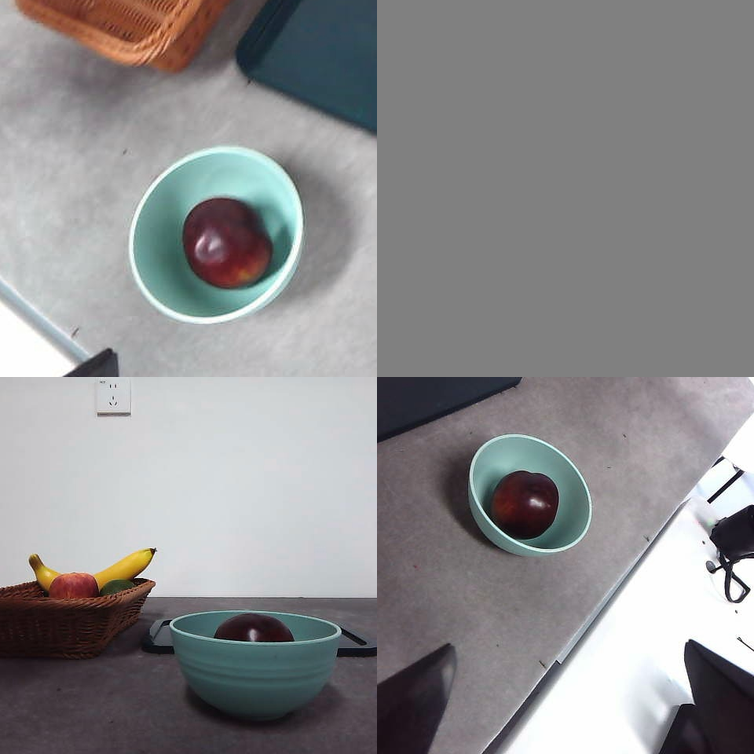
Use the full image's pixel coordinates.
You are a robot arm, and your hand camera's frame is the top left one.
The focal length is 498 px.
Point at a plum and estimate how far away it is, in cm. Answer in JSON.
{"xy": [226, 242], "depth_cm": 31.5}
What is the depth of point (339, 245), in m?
0.352
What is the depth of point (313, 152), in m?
0.379
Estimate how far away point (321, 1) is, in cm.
41.6
